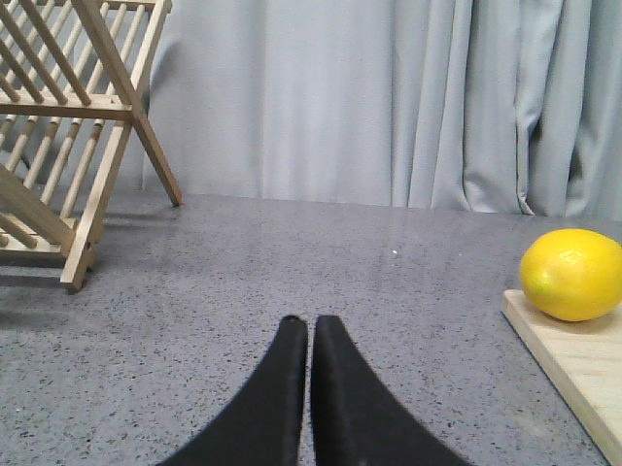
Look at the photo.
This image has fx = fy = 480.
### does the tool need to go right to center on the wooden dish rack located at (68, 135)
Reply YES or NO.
NO.

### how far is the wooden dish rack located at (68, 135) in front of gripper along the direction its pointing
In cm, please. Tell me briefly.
The wooden dish rack located at (68, 135): 38.1cm.

